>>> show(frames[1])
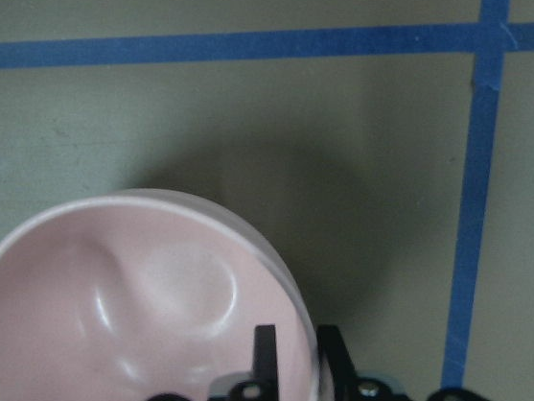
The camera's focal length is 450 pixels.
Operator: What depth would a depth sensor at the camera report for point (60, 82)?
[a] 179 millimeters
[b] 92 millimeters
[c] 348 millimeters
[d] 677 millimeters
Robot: [a] 179 millimeters
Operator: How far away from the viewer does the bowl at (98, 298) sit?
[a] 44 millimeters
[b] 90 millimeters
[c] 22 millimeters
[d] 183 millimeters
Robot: [d] 183 millimeters
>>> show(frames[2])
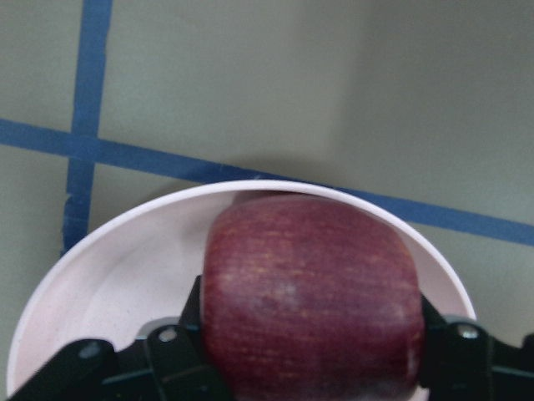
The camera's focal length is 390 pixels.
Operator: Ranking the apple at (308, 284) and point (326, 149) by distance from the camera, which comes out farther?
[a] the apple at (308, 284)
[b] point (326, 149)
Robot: [b] point (326, 149)
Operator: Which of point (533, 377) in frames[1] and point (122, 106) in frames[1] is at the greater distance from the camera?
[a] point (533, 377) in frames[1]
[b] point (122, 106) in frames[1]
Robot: [a] point (533, 377) in frames[1]
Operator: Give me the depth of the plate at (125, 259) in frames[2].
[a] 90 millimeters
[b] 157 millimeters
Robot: [b] 157 millimeters
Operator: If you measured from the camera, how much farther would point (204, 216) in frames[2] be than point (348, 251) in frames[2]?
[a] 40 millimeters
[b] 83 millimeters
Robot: [a] 40 millimeters
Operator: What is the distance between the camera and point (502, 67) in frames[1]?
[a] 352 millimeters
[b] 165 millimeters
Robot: [b] 165 millimeters
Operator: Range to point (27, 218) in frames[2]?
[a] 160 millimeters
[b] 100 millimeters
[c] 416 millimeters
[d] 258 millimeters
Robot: [a] 160 millimeters
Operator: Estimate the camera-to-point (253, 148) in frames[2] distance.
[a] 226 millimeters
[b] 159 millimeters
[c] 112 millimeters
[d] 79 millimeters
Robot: [b] 159 millimeters
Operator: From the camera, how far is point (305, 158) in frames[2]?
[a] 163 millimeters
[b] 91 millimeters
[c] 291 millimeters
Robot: [a] 163 millimeters
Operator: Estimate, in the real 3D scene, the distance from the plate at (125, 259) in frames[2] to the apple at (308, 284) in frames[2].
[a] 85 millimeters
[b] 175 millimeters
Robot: [a] 85 millimeters
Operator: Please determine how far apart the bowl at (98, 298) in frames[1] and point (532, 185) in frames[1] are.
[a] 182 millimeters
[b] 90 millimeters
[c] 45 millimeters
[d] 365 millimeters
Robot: [a] 182 millimeters
